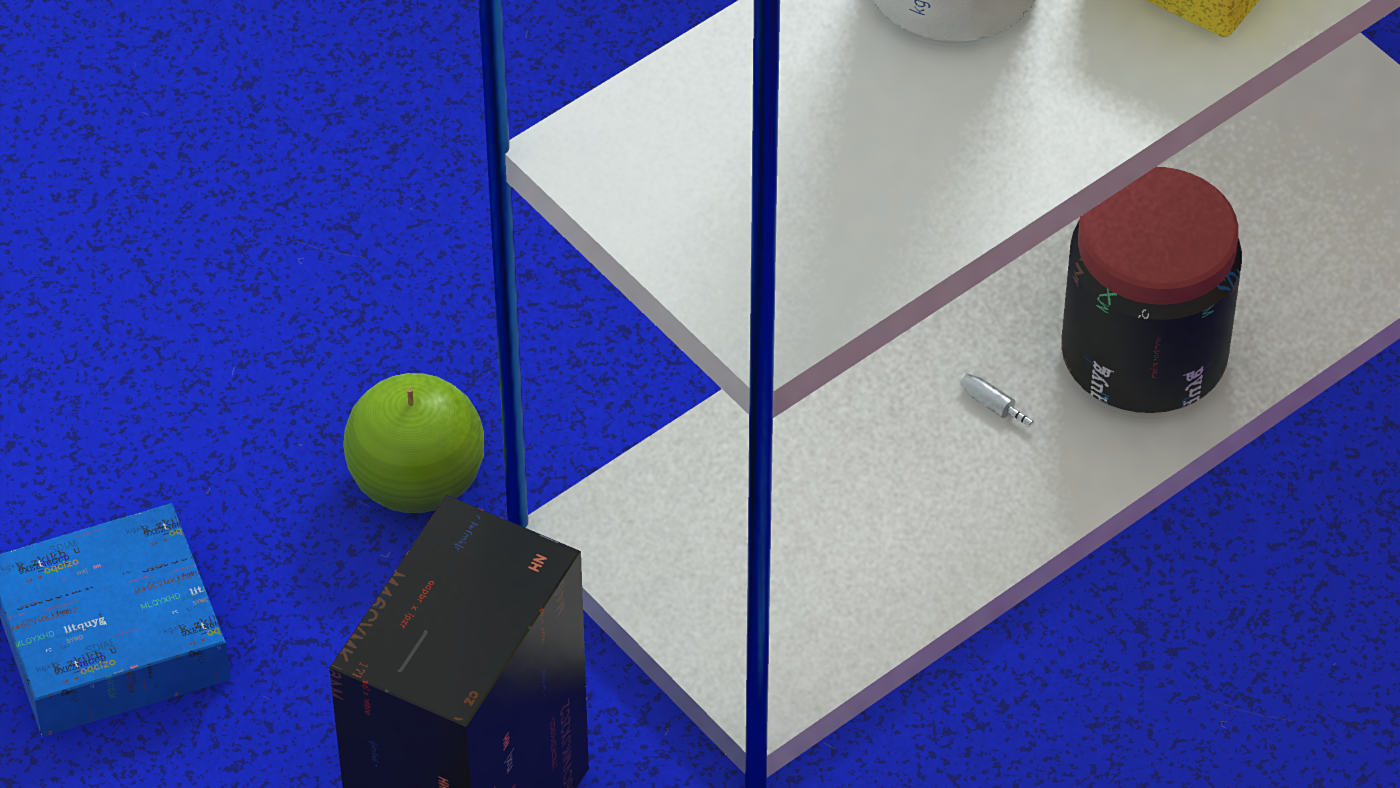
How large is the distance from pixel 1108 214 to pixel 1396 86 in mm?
242

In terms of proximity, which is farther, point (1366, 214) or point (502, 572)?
point (1366, 214)

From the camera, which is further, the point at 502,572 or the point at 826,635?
the point at 826,635

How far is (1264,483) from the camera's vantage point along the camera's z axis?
2218 mm

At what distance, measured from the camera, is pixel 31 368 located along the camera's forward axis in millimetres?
2260

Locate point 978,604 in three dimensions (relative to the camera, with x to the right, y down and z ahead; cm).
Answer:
(12.5, 9.4, 215.5)

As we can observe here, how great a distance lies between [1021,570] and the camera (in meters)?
2.166

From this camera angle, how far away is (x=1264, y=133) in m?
2.324

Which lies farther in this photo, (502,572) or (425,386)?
(425,386)

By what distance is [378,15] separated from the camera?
2.396m

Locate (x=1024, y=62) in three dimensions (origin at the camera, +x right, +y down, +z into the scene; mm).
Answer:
(135, -138, 2004)

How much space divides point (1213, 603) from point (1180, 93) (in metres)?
0.288

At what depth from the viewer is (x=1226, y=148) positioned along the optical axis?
231.8 centimetres

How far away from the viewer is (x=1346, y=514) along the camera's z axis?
2.207m

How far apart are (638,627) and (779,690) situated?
0.234ft

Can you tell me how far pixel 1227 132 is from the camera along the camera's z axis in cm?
232.5

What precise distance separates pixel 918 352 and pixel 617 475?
157mm
